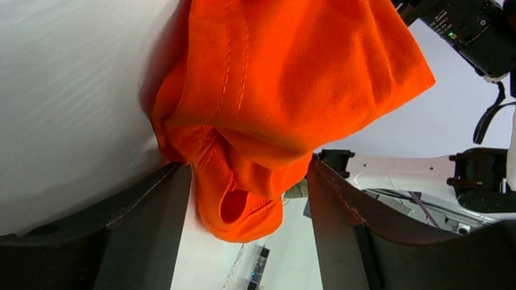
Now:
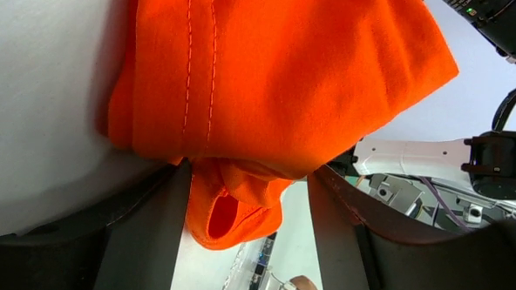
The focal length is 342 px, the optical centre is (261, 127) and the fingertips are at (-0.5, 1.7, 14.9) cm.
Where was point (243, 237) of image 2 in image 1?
[247, 231]
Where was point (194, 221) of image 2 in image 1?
[207, 208]
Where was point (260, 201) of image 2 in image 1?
[264, 192]
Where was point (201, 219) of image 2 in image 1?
[216, 205]
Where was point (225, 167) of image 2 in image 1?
[234, 156]
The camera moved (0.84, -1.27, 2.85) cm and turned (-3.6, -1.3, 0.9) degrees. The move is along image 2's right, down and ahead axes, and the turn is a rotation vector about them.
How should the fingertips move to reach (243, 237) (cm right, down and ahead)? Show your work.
Same point in image 1: (247, 231)
Lens distortion: small
Corrected for the turn = (247, 231) rotated by (3.6, 1.3, -0.9) degrees = (256, 208)
Shift in y = 208 - 237 = -29 px
Pixels from centre = 208 - 127 = 81 px
Depth = (focal length * move down - pixels from centre * move ahead) / shift = (342 * (-1.27) - 81 * 2.85) / (-29) = (-434.34 - 230.85) / (-29) = -665.19 / (-29) = 22.9 cm
Right of the camera = (x - centre x) * depth / focal length = (243 - 261) * 22.9 / 342 = -1.2 cm
Down from the camera = (y - centre y) * depth / focal length = (237 - 127) * 22.9 / 342 = 7.4 cm
Offset = (right, down, depth) - fingertips = (-1.2, 7.4, 22.9) - (-0.5, 1.7, 14.9) = (-0.7, 5.7, 8.0) cm
Between the fingers? no
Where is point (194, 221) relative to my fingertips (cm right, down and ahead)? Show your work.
Same point in image 1: (207, 208)
Lens distortion: small
Corrected for the turn = (207, 208) rotated by (3.6, 1.3, -0.9) degrees = (217, 186)
Shift in y = 186 - 221 = -35 px
Pixels from centre = 186 - 127 = 59 px
Depth = (focal length * move down - pixels from centre * move ahead) / shift = (342 * (-1.27) - 59 * 2.85) / (-35) = (-434.34 - 168.15) / (-35) = -602.49 / (-35) = 17.2 cm
Right of the camera = (x - centre x) * depth / focal length = (194 - 261) * 17.2 / 342 = -3.4 cm
Down from the camera = (y - centre y) * depth / focal length = (221 - 127) * 17.2 / 342 = 4.7 cm
Offset = (right, down, depth) - fingertips = (-3.4, 4.7, 17.2) - (-0.5, 1.7, 14.9) = (-2.9, 3.0, 2.3) cm
Between the fingers? no
